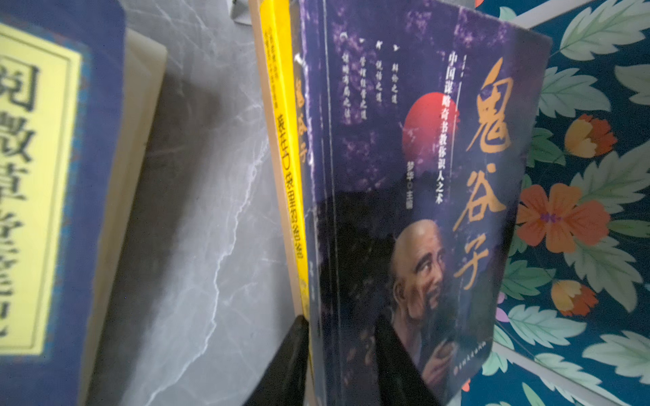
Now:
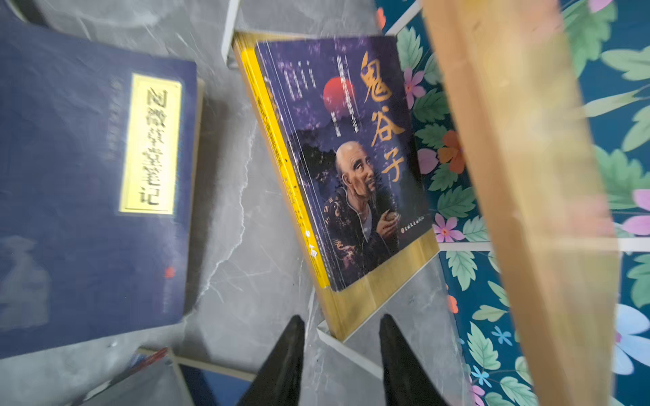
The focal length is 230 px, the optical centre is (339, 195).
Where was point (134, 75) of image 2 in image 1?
out of view
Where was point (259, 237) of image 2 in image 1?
[238, 338]
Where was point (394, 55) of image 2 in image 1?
[538, 77]
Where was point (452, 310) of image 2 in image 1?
hidden
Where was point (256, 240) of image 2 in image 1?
[233, 343]
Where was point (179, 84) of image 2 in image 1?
[74, 55]
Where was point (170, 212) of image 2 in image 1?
[35, 351]
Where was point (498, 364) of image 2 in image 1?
out of view
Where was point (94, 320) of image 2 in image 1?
out of view
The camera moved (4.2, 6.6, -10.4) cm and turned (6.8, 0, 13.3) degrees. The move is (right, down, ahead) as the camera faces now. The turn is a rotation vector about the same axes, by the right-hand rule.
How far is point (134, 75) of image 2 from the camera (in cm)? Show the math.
Match in image 1: out of view, so can't triangulate
Estimated depth ≈ 16.4 cm
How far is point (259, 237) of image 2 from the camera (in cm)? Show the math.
Match in image 1: (238, 338)
Lens distortion: small, but non-square pixels can throw off triangulation
Estimated depth ≈ 22.7 cm
